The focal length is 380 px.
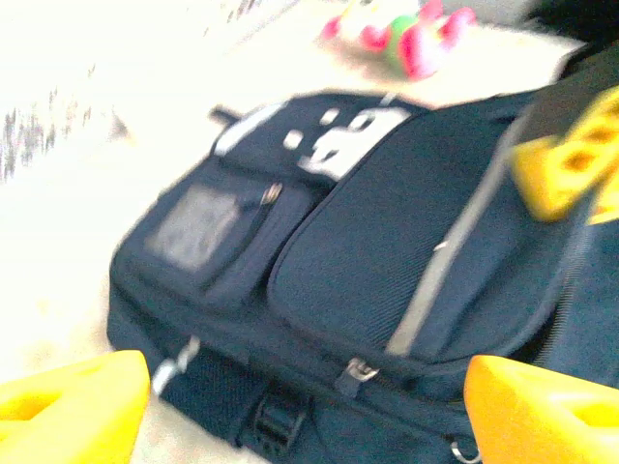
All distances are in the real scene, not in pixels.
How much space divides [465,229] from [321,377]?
0.114 metres

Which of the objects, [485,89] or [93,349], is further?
[485,89]

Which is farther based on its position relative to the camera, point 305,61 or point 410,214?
point 305,61

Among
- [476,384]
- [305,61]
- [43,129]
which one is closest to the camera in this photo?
[476,384]

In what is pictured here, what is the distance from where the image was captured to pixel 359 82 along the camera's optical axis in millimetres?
564

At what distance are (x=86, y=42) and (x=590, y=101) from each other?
550 mm

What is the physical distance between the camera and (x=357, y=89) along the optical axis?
555 millimetres

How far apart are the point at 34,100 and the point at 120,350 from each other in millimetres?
345

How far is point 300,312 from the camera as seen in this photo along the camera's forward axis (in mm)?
213

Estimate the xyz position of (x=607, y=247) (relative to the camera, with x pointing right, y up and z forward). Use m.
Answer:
(0.168, -0.007, 0.208)

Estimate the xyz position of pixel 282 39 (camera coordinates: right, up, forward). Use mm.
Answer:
(-36, 348, 672)

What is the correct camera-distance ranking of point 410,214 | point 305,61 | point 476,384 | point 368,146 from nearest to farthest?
1. point 476,384
2. point 410,214
3. point 368,146
4. point 305,61

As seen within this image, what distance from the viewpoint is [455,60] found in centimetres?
56.7

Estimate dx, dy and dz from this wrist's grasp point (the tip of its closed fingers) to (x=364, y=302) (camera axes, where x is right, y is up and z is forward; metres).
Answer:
(0.031, -0.001, 0.105)

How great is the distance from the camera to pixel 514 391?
74 mm

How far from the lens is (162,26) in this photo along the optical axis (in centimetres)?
55.6

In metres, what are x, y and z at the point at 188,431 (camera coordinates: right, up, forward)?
(-0.093, -0.158, 0.304)

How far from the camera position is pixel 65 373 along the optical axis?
0.078 meters

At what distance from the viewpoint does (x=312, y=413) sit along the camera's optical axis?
0.258 metres

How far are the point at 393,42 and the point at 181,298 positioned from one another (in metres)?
0.452

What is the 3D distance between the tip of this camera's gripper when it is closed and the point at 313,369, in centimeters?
13.6

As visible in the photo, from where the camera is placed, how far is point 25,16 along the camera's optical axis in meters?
0.423

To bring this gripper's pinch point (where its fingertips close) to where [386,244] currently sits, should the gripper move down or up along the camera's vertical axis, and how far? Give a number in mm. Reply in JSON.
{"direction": "up", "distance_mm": 29}

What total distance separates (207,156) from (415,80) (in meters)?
0.337

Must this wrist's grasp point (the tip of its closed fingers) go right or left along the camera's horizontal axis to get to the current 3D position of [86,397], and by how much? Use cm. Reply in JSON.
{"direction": "left", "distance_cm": 4.1}

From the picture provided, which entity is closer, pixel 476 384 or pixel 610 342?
pixel 476 384

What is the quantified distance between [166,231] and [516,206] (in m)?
0.274
